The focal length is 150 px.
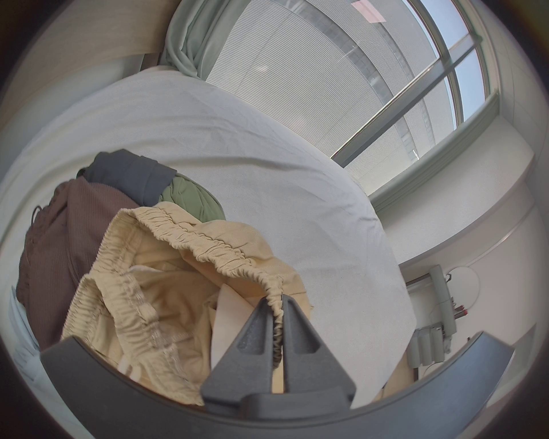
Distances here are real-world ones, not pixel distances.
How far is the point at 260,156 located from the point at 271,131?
0.321m

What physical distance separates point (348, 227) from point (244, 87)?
3.614 ft

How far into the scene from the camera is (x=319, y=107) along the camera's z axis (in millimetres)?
965

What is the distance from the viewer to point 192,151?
11.91 inches

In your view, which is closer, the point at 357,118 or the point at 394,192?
the point at 357,118

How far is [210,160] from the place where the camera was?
1.063ft

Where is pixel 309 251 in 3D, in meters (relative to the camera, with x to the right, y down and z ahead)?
(0.091, 0.084, 0.372)

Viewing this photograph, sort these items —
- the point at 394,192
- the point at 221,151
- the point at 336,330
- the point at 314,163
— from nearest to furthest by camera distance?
1. the point at 336,330
2. the point at 221,151
3. the point at 314,163
4. the point at 394,192

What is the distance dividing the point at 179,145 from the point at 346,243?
1.981 ft

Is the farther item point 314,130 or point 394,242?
point 394,242

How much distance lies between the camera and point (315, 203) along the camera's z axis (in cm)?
52.4

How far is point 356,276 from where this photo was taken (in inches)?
17.72

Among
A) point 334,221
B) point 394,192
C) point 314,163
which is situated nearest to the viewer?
point 334,221

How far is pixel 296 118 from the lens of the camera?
1.039 meters

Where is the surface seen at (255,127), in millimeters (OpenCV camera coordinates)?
(-86, -416, 599)

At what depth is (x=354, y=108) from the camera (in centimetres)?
96.5

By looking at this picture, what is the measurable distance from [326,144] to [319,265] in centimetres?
126.2

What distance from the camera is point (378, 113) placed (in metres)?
0.983

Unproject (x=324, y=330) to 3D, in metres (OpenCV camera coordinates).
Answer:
(0.110, 0.246, 0.272)

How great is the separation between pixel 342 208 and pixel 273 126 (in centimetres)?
59.7

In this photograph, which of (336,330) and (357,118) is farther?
(357,118)

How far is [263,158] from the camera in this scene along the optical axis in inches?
18.54

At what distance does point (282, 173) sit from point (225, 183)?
0.792ft
